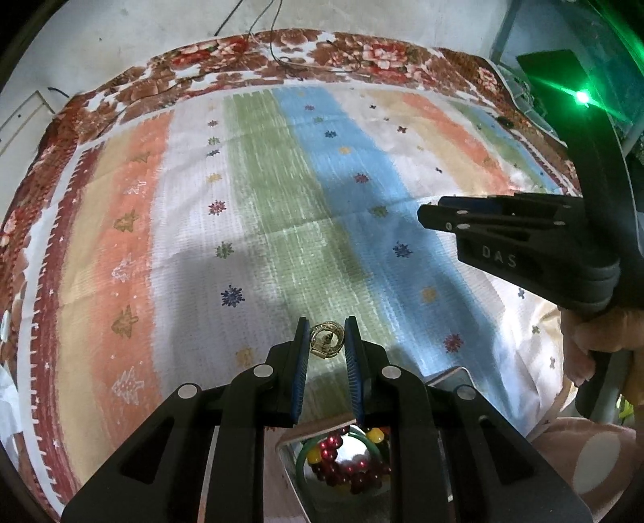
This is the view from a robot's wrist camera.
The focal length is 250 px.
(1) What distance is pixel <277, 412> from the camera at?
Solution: 2.5 in.
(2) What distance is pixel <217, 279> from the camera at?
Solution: 9.1 in.
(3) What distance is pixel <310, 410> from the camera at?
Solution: 7.3 in.
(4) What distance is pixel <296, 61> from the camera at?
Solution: 22.1 in.
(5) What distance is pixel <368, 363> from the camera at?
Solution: 3.4 in.
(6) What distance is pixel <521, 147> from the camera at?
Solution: 20.8 in.
